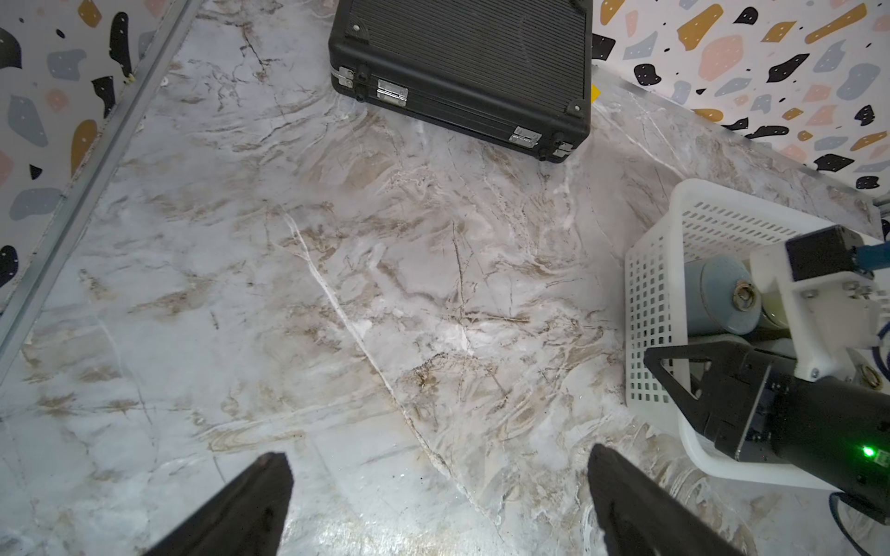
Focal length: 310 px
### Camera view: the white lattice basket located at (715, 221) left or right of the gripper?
right

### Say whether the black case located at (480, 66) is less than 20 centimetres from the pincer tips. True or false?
False

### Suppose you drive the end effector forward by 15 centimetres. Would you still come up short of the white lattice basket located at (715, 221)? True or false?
True

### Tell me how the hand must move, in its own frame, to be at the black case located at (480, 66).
4.4 centimetres to the right, 13.6 centimetres up, 34.2 centimetres forward

